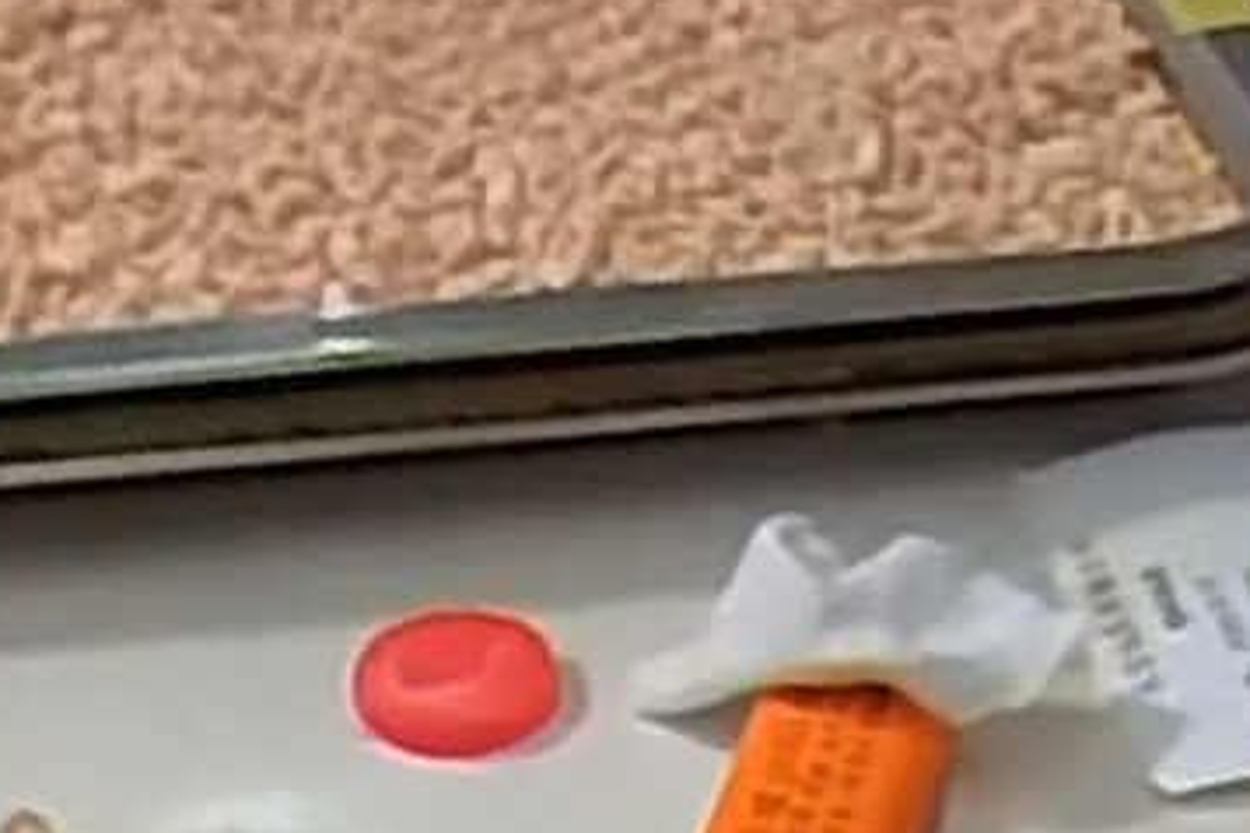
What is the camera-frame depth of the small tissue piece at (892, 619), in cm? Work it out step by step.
Edges: (632, 685), (1098, 688)
True size parallel to the image plane ≈ 5.7 cm
Size in pixels = sqrt((1098 - 632)^2 + (688 - 685)^2) = 466 px
Focal length ≈ 2800 px
Distance = focal length * true size / size in pixels = 2800 * 5.7 / 466 = 34.2 cm
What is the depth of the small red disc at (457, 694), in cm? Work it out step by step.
Edges: (348, 685), (568, 685)
True size parallel to the image plane ≈ 2.8 cm
Size in pixels = 568 - 348 = 220 px
Distance = focal length * true size / size in pixels = 2800 * 2.8 / 220 = 35.6 cm
